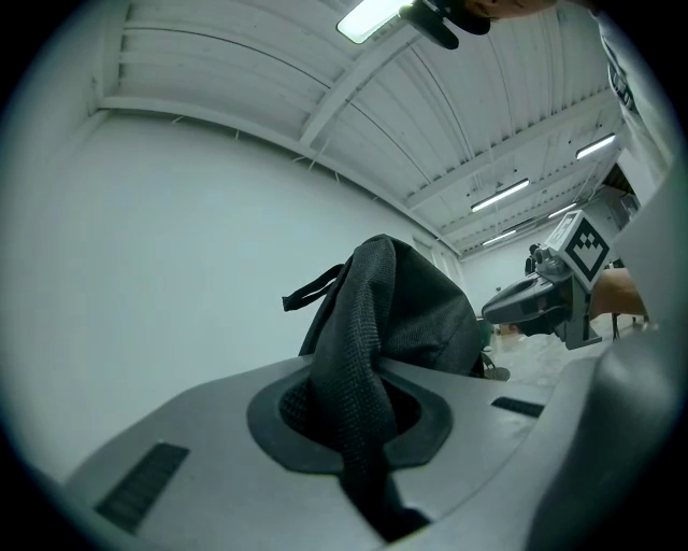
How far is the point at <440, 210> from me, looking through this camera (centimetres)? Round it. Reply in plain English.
Roughly 334 centimetres from the viewpoint.
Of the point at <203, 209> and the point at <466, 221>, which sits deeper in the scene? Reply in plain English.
Probably the point at <466, 221>.
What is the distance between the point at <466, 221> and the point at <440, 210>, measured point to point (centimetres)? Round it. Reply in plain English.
Estimated: 118 centimetres.
